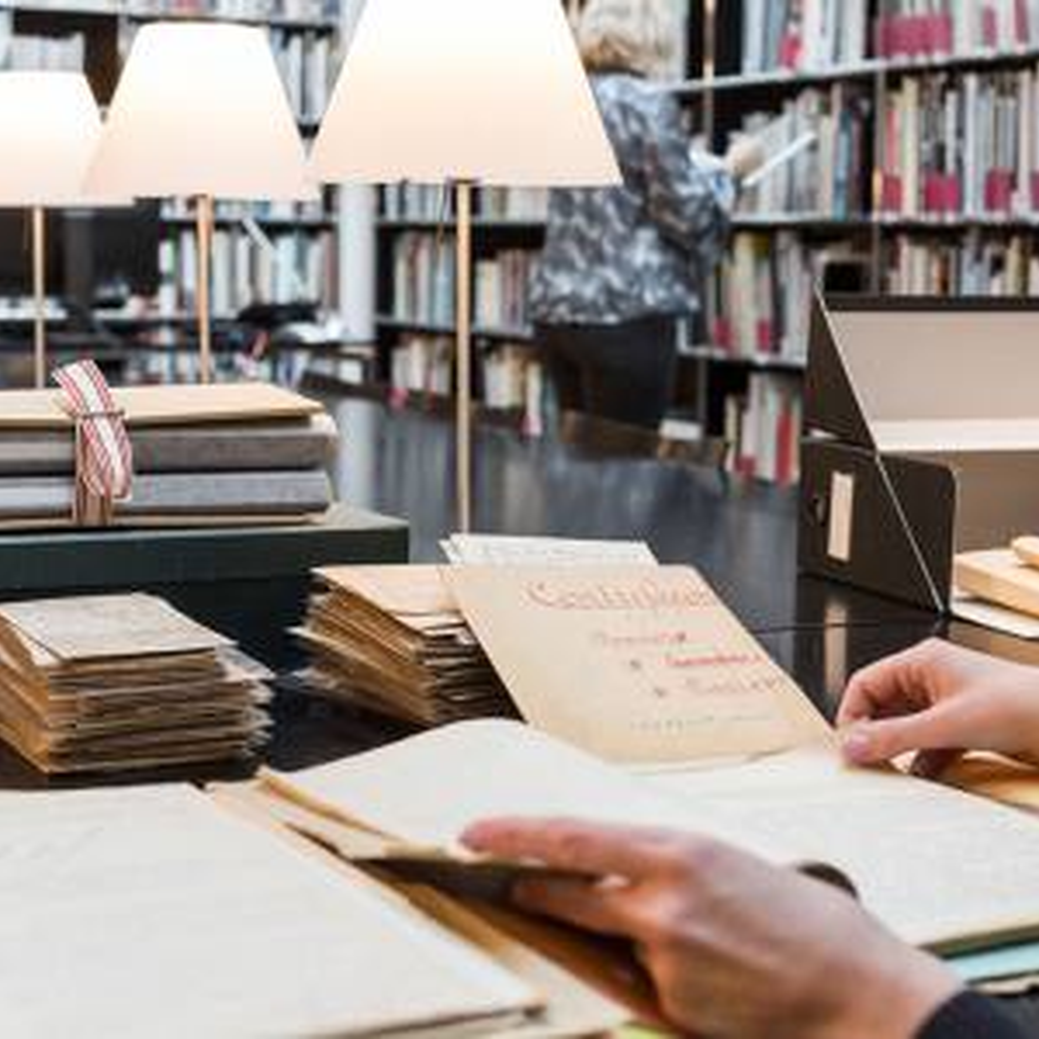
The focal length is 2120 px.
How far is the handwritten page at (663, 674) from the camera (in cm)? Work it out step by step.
Opposite edges: (449, 568), (831, 736)
Physical span ≈ 23.7 cm
Span in the image = √((831 - 449)² + (736 - 568)²) = 417 px
Distance = focal length × physical span / span in the image = 2120 × 23.7 / 417 = 120.5 cm
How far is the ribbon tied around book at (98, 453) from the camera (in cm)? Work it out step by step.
Opposite edges: (82, 359), (109, 519)
Physical span ≈ 10.5 cm
Span in the image = √((109 - 82)² + (519 - 359)²) = 162 px
Distance = focal length × physical span / span in the image = 2120 × 10.5 / 162 = 137.4 cm
